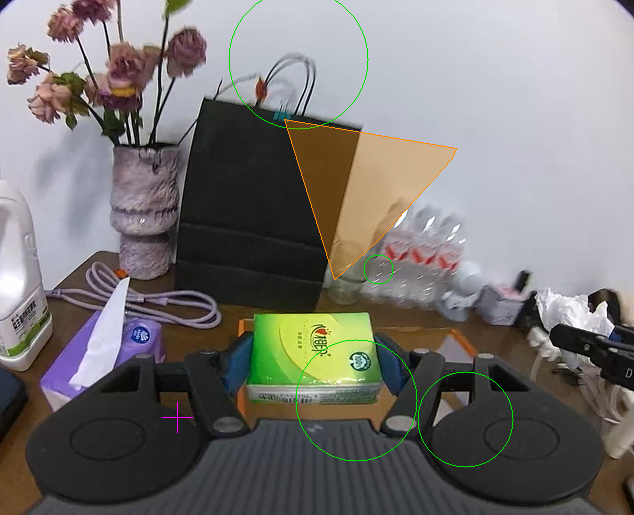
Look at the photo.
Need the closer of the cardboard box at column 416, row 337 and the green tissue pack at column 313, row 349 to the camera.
green tissue pack
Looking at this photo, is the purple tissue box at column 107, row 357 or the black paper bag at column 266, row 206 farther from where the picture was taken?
black paper bag
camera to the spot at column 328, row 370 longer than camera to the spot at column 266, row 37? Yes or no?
no
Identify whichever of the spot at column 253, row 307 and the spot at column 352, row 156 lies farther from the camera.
spot at column 253, row 307
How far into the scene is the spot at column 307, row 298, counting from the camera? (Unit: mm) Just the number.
519
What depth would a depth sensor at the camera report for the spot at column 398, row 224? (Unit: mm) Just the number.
560
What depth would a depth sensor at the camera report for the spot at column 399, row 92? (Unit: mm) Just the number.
481
